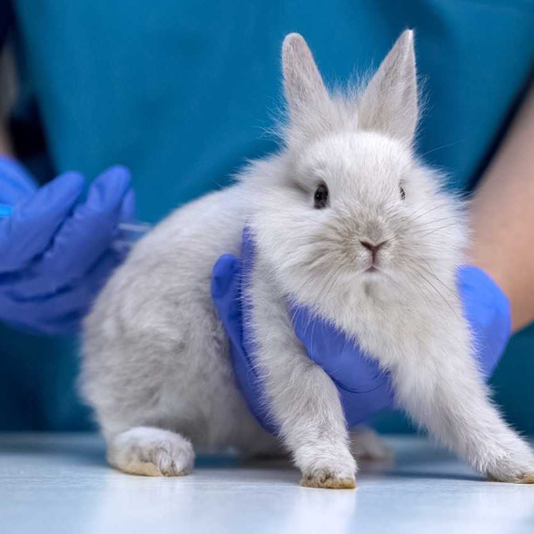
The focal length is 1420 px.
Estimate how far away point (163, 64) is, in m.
1.02
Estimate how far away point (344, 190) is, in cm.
73.0
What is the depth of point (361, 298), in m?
0.72
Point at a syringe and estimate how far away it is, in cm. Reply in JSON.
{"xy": [2, 210], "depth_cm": 90.3}
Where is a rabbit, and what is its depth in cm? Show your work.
Pixel: (316, 260)
Edge pixels: (115, 466), (438, 174)
Size in pixels = sqrt((438 - 115)**2 + (466 - 174)**2) = 435 px
True size ~ 23.2 cm
Distance = focal length * true size / size in pixels = 1420 * 23.2 / 435 = 75.7 cm
